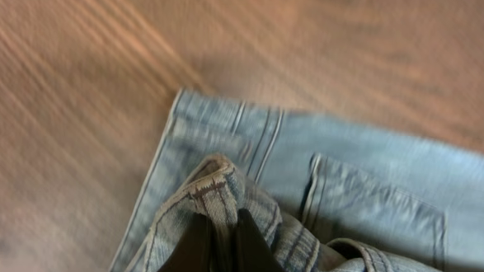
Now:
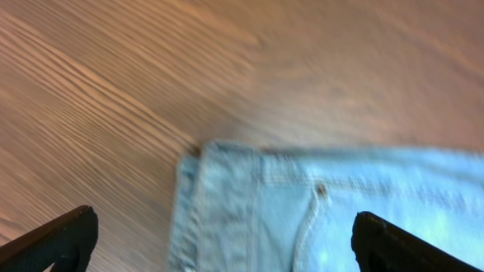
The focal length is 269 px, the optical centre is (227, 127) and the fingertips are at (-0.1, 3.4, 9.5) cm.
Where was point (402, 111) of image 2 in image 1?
[475, 102]
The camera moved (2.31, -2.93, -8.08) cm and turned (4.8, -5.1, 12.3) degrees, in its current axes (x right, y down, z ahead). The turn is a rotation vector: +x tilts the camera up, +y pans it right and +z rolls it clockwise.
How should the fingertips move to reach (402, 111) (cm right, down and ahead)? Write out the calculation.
Same point in image 1: (475, 102)
Lens distortion: small
Corrected for the turn = (475, 102) rotated by (-4.8, 5.1, -12.3) degrees = (510, 64)
Shift in x = 510 − 402 = 108 px
Pixels from centre = 510 − 227 = 283 px
Depth = (focal length × move right − pixels from centre × move ahead) / shift = (269 × 2.31 − 283 × (-8.08)) / 108 = (621.39 − (-2286.64)) / 108 = 2908.03 / 108 = 26.9 cm
Right of the camera ≈ 17.8 cm
Down from the camera ≈ -1.6 cm
Offset = (right, down, depth) − fingertips = (17.8, -1.6, 26.9) − (-0.1, 3.4, 9.5) = (17.9, -5.0, 17.4) cm
If I closed now, would that point be between the fingertips? no
